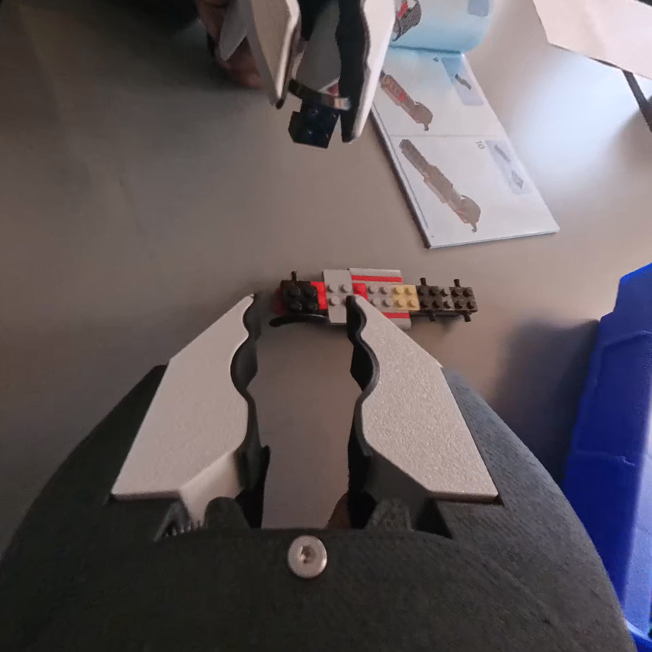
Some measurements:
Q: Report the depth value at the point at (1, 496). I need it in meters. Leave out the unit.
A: 0.116
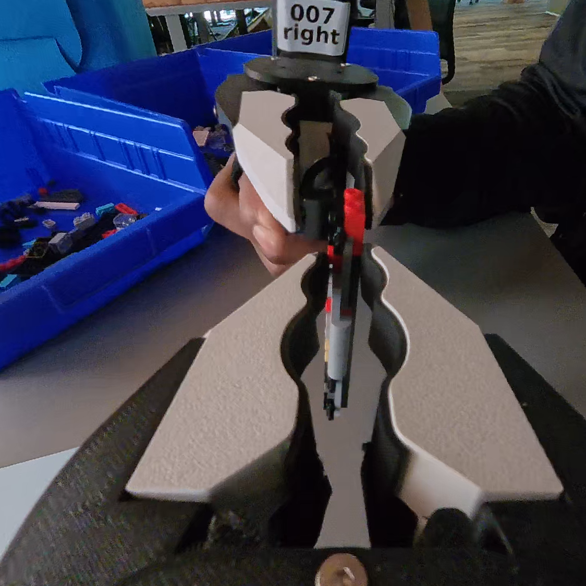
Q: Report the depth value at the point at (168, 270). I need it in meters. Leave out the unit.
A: 0.376
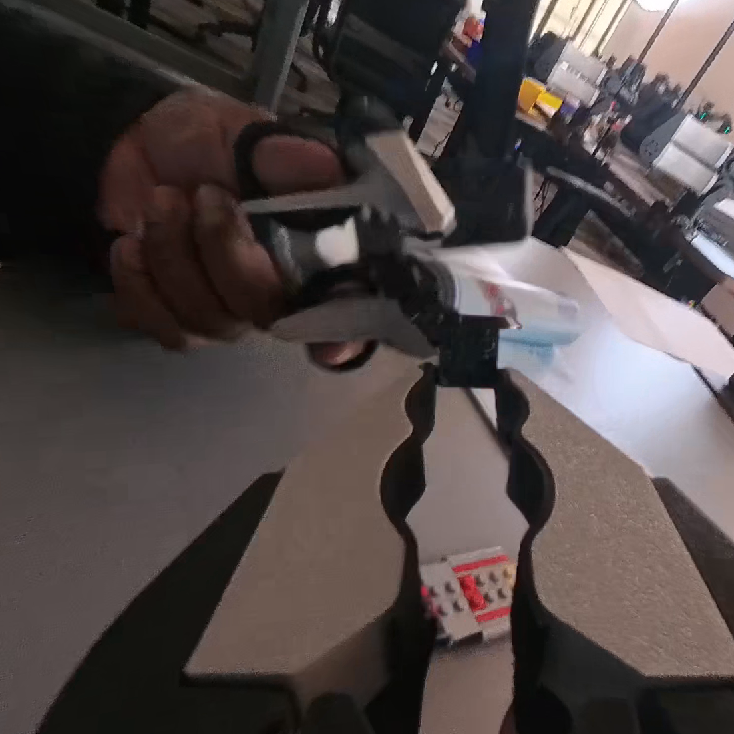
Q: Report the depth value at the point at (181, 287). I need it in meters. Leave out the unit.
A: 0.237
